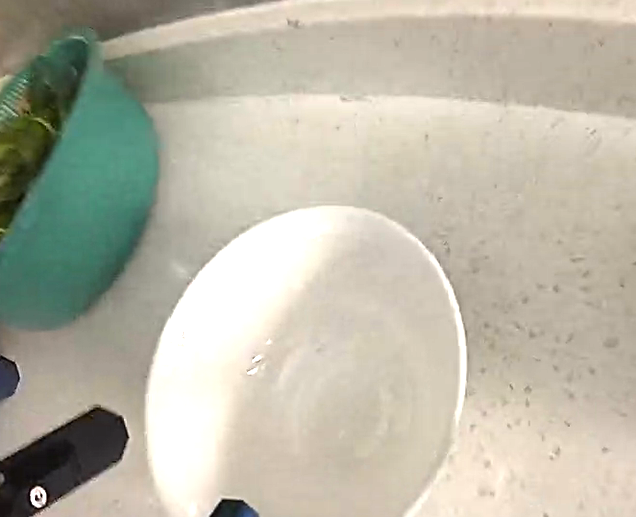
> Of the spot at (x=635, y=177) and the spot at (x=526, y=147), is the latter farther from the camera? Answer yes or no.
yes
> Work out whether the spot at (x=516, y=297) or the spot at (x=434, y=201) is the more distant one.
the spot at (x=434, y=201)
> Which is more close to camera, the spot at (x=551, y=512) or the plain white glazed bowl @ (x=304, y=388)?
the spot at (x=551, y=512)
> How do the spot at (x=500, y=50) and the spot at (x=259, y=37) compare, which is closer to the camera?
the spot at (x=500, y=50)
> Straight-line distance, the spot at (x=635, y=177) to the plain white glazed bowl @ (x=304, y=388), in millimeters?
roughly 151 millimeters
